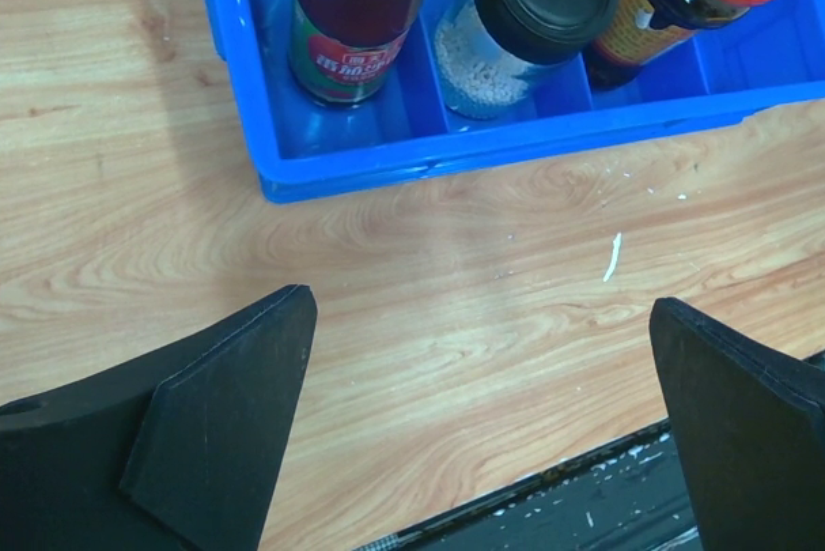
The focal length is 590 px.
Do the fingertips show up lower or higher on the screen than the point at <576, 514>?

In the picture, the fingertips appear higher than the point at <576, 514>.

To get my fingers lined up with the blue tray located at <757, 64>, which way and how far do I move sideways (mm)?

185 millimeters right, more or less.

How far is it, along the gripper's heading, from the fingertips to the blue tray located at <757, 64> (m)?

0.265 meters.

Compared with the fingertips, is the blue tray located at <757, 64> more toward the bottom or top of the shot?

The blue tray located at <757, 64> is closer to the top edge than the fingertips.

